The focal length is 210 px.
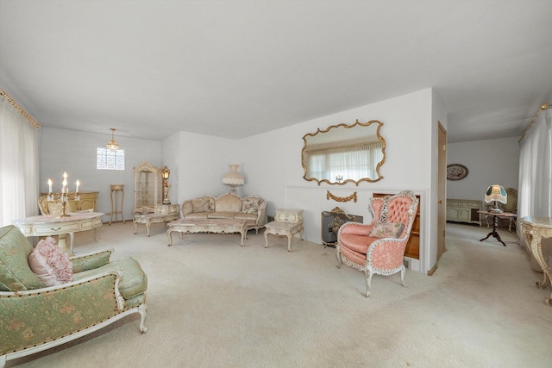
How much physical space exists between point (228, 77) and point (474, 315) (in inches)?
156

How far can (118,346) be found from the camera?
173 cm

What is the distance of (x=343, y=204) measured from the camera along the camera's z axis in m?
4.29

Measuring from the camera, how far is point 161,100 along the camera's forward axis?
3727 millimetres

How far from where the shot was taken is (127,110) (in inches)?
169

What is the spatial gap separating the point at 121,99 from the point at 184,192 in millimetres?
2937

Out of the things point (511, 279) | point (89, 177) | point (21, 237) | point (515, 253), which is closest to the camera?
point (21, 237)

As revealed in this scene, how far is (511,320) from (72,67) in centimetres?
566

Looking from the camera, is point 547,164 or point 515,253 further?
point 515,253

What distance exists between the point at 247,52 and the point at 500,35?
2.48 m

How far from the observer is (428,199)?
3.20 metres

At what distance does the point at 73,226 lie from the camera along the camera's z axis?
3354 millimetres

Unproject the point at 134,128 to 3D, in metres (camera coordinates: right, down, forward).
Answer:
(-3.89, -1.52, 5.80)

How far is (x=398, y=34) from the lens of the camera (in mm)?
2014

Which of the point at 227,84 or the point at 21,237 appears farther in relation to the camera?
the point at 227,84

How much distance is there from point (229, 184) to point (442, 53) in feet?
17.2

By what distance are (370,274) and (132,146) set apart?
794cm

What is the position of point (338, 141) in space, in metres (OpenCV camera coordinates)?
(1.29, -0.87, 4.34)

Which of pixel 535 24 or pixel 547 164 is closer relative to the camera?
pixel 535 24

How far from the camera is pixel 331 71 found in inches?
107

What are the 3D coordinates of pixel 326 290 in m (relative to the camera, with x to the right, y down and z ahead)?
(0.64, 1.34, 2.66)

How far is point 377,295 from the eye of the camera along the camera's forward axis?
2549 mm

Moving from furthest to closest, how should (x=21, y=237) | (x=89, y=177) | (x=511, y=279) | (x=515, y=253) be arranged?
(x=89, y=177) > (x=515, y=253) > (x=511, y=279) > (x=21, y=237)
